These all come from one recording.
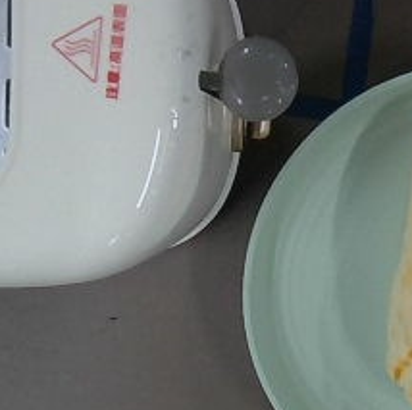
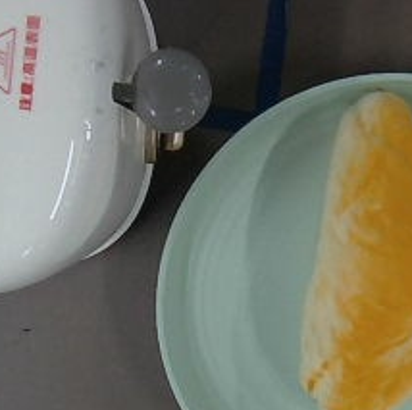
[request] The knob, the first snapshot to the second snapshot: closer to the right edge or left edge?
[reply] Left edge
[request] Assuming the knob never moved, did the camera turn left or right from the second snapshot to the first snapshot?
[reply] Left
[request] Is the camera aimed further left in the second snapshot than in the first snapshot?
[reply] No
